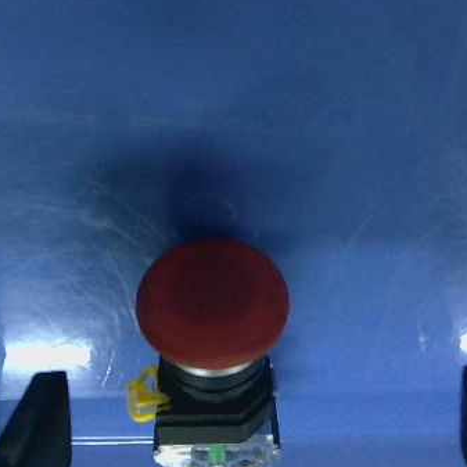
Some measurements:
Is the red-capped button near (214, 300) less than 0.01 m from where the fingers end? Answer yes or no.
No

